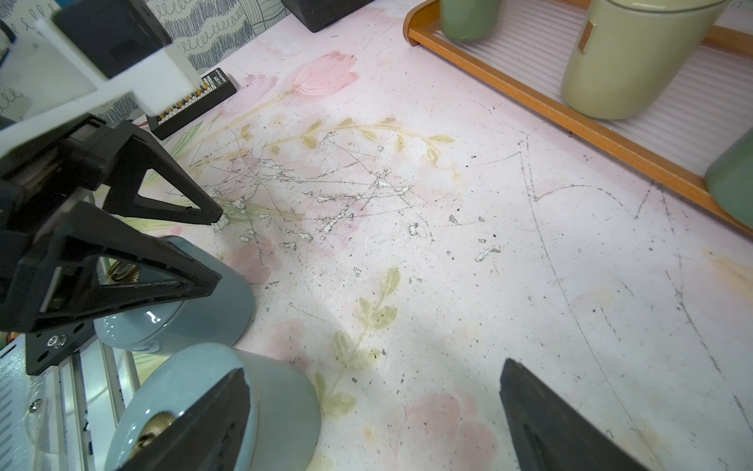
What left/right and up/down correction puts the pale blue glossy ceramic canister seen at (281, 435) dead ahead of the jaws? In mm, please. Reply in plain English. Roughly 51 mm to the left and 70 mm down.
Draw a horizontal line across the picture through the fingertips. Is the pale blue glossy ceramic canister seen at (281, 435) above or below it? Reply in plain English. The pale blue glossy ceramic canister seen at (281, 435) appears below the fingertips in the picture.
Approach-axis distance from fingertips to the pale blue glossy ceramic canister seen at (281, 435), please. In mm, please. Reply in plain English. Roughly 19 mm ahead of the tips.
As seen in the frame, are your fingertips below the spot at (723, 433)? No.
